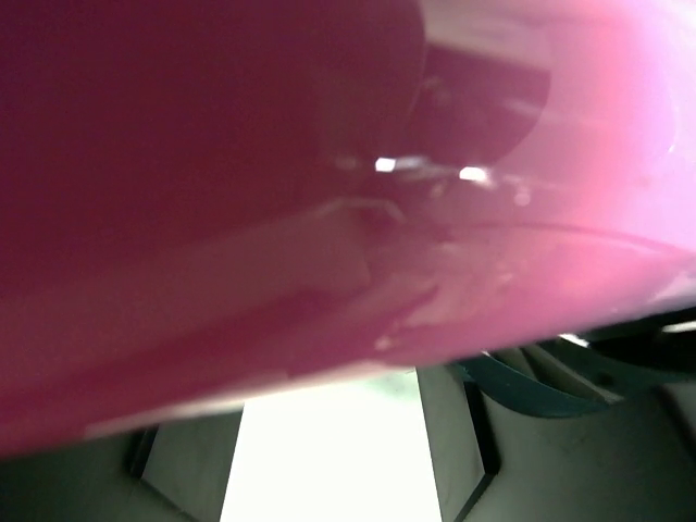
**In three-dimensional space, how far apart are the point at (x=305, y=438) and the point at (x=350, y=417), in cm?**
About 3.6 cm, straight-line.

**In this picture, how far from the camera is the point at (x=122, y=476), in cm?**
Roughly 6.8 cm.

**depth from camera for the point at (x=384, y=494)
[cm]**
It's roughly 30.4 cm from the lens.

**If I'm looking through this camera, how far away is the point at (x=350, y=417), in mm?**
Somewhere near 289 mm.

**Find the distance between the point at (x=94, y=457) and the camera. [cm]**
It's about 6.1 cm away.

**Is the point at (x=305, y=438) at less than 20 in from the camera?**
yes

